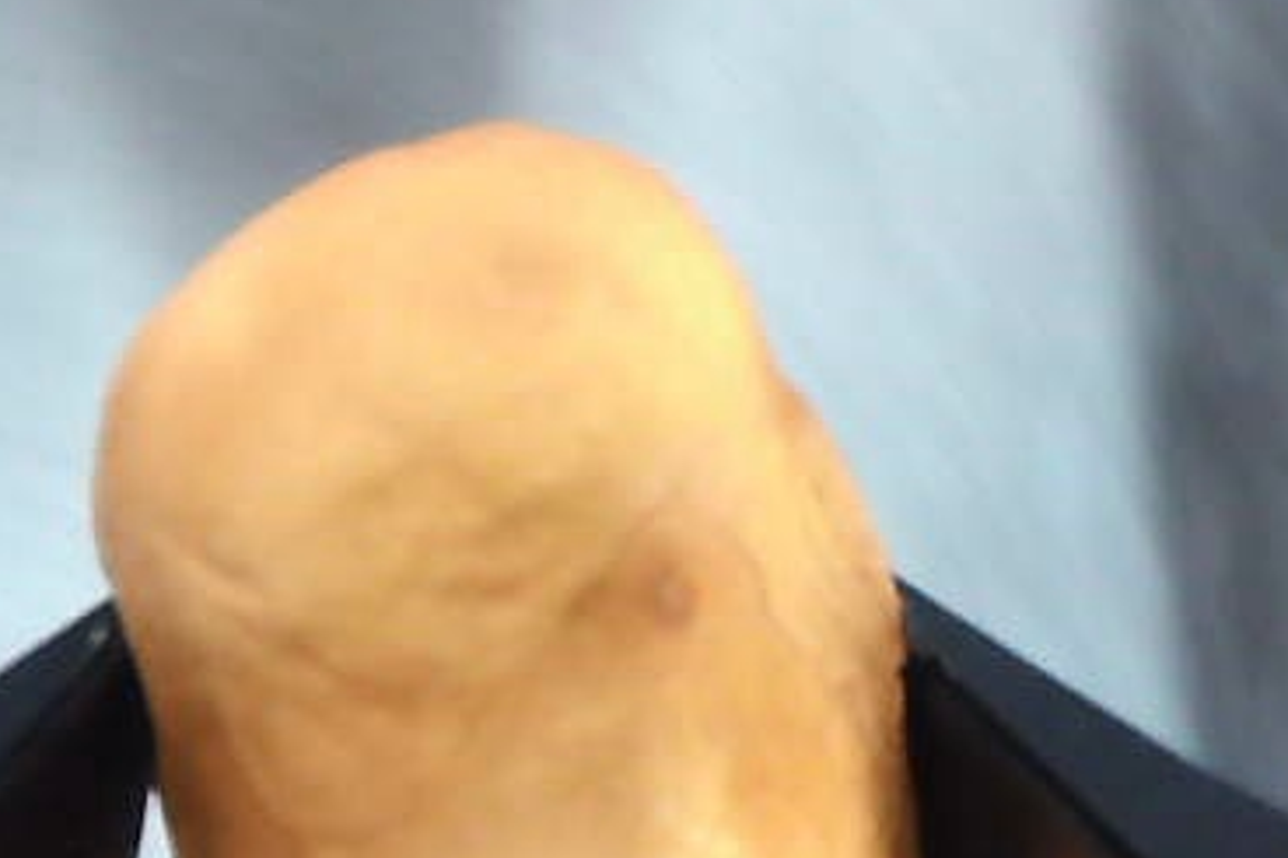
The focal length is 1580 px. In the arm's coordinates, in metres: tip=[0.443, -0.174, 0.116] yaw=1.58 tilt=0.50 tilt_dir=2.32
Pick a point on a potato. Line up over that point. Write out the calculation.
Potato: at (526, 660)
Spot straight below the gripper: (511, 631)
Offset right in the picture ≈ -0.013 m
Offset up in the picture ≈ 0.007 m
Picture right, in the arm's axes = (cos(yaw), sin(yaw)) = (cos(1.58), sin(1.58)) = (-0.009, 1.000)
Picture up, in the arm's axes = (-sin(yaw), cos(yaw)) = (-1.000, -0.009)
Move = offset right × picture right + offset up × picture up = -0.013 × (-0.009, 1.000) + 0.007 × (-1.000, -0.009) = (-0.007, -0.013) m
Goal = tip + move = (0.443, -0.174) + (-0.007, -0.013) = (0.436, -0.187) m
Length of the move = √((-0.007)² + (-0.013)²) = 0.015 m
Lined up already (within 0.02 m)? 0.015 < 0.02, so yes
